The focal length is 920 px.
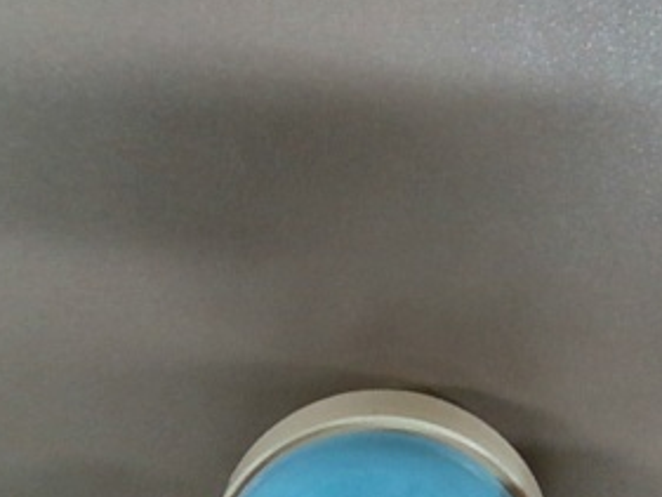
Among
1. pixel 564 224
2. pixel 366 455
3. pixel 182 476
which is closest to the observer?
pixel 366 455

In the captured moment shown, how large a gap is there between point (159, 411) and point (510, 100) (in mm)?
92

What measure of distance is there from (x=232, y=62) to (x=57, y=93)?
0.113 ft

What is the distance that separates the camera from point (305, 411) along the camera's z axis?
0.166 meters

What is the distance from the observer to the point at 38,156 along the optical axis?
181 millimetres

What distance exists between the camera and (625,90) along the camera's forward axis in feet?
0.528

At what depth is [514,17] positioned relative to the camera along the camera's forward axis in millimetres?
162

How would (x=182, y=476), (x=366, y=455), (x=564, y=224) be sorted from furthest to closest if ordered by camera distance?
1. (x=182, y=476)
2. (x=564, y=224)
3. (x=366, y=455)

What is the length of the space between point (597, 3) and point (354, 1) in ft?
0.145

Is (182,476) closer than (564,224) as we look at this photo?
No

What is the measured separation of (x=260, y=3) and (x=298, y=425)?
0.253 ft

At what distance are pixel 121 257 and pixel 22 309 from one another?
23 mm

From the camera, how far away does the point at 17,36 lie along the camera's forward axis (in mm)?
178

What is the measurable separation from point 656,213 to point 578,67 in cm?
3.1

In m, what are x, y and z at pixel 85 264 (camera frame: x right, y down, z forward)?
(-0.047, 0.003, 0.184)

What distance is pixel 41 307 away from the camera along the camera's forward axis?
18.6 centimetres

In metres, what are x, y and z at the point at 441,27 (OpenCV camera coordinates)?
(0.020, -0.041, 0.165)

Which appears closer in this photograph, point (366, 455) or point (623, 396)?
point (366, 455)

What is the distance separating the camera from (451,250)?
0.171 metres

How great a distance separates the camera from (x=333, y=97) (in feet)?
0.558

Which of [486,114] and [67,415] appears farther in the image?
[67,415]

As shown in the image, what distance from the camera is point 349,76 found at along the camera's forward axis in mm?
169

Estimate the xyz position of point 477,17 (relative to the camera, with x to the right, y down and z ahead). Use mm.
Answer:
(27, -42, 163)
